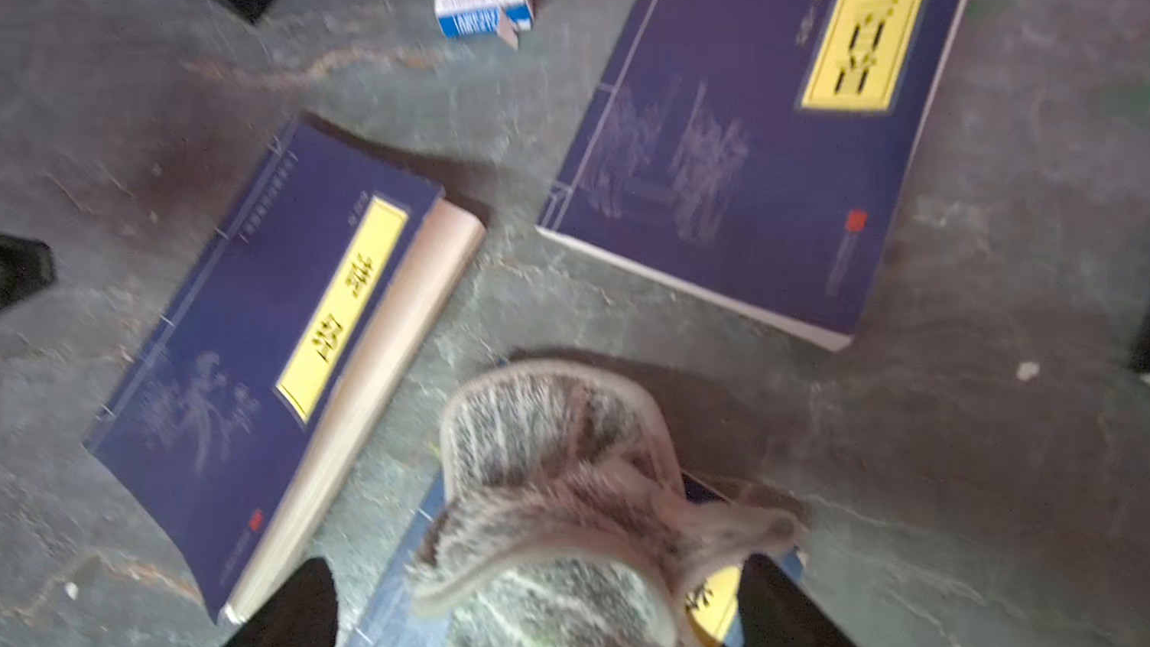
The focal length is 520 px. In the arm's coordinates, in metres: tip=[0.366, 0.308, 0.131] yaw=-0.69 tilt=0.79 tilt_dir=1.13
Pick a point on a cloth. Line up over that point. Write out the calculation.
Cloth: at (563, 564)
Going straight down, the gripper lands at: (584, 550)
Offset right in the image ≈ -0.007 m
Offset up in the image ≈ -0.004 m
Image right, in the arm's axes = (cos(yaw), sin(yaw)) = (cos(-0.69), sin(-0.69)) = (0.771, -0.637)
Image up, in the arm's axes = (-sin(yaw), cos(yaw)) = (0.637, 0.771)
Move = offset right · image right + offset up · image up = -0.007 · (0.771, -0.637) + (-0.004) · (0.637, 0.771) = (-0.008, 0.001) m
Goal = tip + move = (0.366, 0.308) + (-0.008, 0.001) = (0.358, 0.309) m
Distance to move = √((-0.008)² + 0.001²) = 0.008 m
Already lined up (within 0.02 m)? 0.008 < 0.02, so yes
